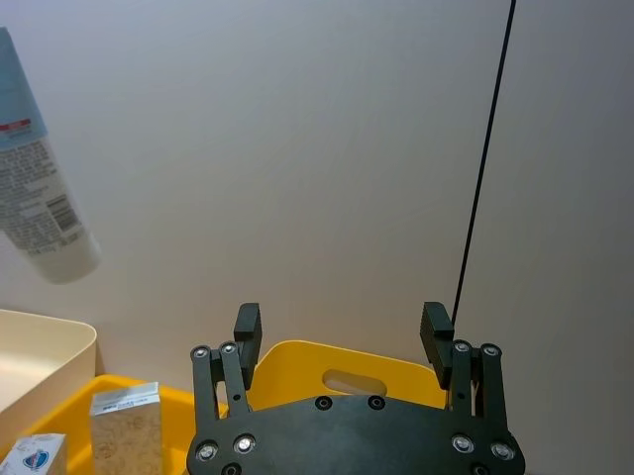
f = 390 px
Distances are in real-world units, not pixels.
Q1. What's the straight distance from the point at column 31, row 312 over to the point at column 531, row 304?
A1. 66.5 centimetres

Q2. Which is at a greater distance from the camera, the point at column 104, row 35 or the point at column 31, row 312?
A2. the point at column 31, row 312

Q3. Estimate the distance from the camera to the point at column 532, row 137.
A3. 37.0 centimetres

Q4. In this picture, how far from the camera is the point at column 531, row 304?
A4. 40.9 centimetres

